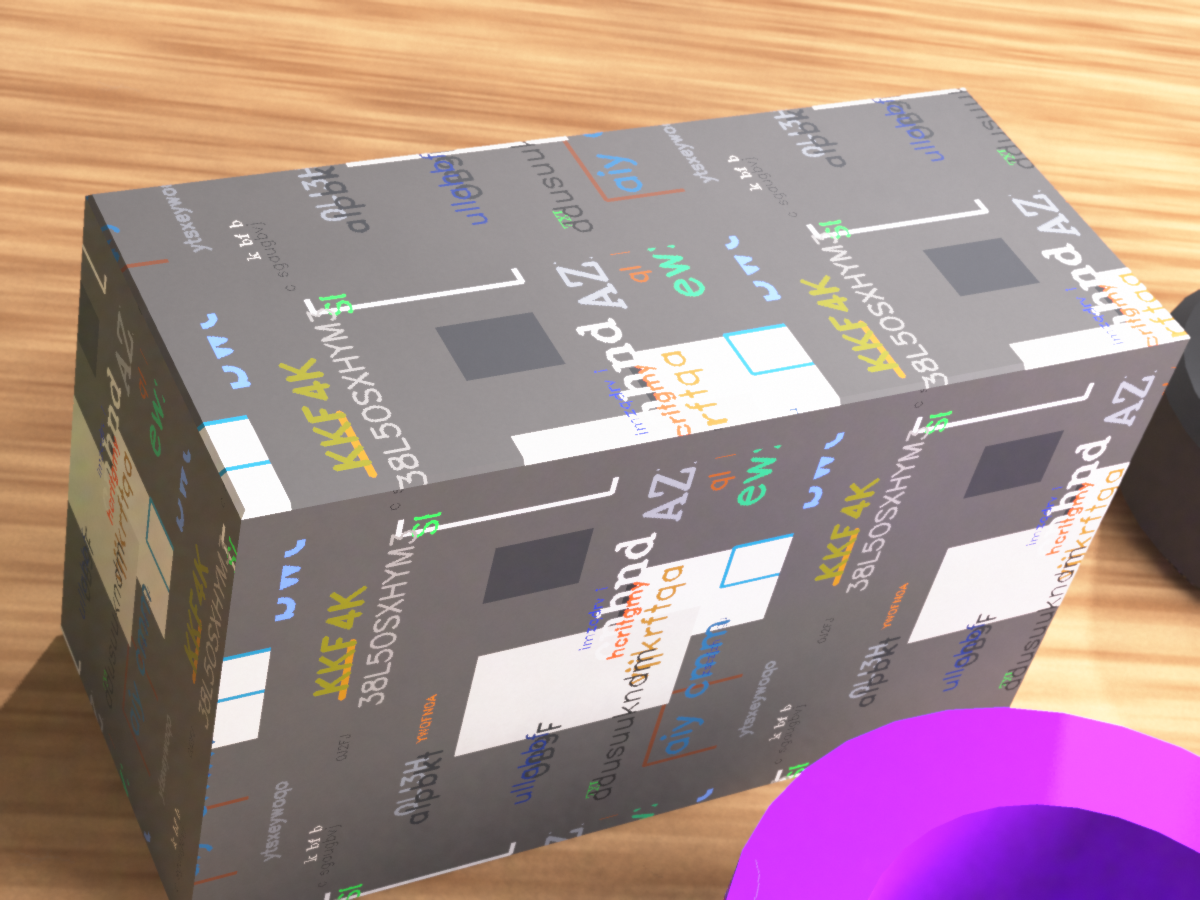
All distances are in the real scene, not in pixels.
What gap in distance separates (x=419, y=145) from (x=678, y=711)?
0.20 meters

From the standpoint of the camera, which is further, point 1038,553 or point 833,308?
point 1038,553

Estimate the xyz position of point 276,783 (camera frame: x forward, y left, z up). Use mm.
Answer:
(345, 49, -50)

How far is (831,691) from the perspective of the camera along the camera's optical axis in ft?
1.31

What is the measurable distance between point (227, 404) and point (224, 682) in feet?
0.13

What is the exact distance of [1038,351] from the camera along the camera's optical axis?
0.36 m

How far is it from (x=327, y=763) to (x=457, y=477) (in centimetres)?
5.9

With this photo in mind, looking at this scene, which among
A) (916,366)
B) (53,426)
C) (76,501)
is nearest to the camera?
(916,366)

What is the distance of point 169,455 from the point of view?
0.33m

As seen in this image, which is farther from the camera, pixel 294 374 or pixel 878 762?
pixel 878 762

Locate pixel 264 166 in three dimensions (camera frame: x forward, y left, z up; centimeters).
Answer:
(51.7, 7.6, 6.4)

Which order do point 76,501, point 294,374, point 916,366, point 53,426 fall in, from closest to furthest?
point 294,374 → point 916,366 → point 76,501 → point 53,426

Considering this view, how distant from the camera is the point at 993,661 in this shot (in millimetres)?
418

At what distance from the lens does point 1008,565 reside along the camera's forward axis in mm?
396

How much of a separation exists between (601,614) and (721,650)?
3.1 cm

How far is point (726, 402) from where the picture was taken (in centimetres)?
33.5

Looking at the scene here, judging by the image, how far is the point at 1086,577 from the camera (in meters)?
0.47

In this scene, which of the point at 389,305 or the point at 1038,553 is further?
the point at 1038,553

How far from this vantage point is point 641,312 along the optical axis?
347 millimetres

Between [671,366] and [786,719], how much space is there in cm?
8.7

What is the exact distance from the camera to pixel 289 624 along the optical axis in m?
0.32

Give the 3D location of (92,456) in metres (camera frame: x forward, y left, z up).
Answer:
(0.365, 0.081, -0.001)

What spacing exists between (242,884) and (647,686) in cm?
7.2
